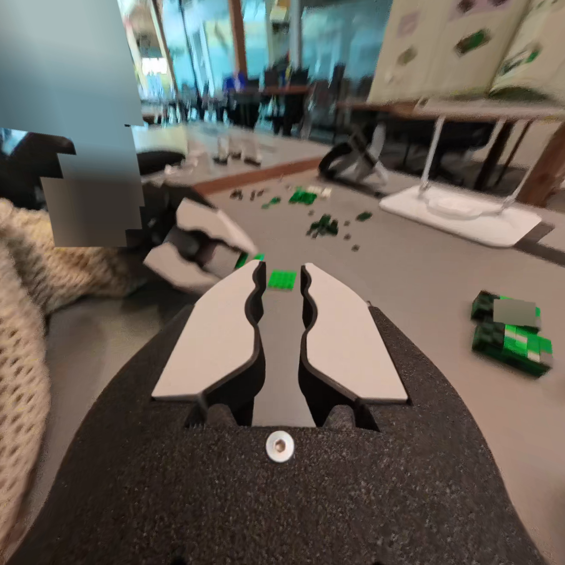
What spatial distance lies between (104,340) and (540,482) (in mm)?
364

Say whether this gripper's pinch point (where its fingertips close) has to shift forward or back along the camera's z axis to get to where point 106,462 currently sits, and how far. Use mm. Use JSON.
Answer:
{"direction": "back", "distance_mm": 93}

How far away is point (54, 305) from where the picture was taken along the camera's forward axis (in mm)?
277

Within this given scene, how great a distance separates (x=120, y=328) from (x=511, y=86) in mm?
528

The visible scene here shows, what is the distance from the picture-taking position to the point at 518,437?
0.167m

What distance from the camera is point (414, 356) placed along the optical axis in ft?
0.242

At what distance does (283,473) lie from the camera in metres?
0.045

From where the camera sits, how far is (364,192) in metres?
0.540

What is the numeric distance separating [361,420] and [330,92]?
557.6 cm

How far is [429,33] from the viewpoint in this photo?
0.350m

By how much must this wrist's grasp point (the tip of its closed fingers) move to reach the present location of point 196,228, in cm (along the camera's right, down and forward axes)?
(-8.0, -4.0, 7.6)

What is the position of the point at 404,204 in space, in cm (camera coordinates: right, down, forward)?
(24.2, -15.5, 47.1)

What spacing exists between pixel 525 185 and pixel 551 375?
2.475 m

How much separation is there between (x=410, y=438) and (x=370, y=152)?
612 millimetres

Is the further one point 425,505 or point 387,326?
point 387,326

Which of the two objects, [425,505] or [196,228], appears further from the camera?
[196,228]

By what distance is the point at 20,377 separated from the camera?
0.534ft

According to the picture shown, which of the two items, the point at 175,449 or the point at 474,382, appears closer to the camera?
the point at 175,449

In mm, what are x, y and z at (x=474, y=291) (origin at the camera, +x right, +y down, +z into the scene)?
(227, 10, 281)

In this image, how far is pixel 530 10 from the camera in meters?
0.278

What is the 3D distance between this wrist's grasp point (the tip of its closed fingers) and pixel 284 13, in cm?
714.3

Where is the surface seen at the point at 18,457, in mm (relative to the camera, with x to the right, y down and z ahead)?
(-163, 108, 146)

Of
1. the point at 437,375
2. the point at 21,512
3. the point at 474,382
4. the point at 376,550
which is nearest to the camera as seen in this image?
the point at 376,550

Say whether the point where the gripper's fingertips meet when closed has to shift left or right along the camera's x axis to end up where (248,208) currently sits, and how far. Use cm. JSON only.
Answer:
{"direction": "left", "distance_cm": 7.1}

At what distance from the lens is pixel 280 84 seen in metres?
3.959

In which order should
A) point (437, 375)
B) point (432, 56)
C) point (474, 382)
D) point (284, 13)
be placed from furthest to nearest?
point (284, 13)
point (432, 56)
point (474, 382)
point (437, 375)

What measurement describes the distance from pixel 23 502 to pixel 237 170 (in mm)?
623
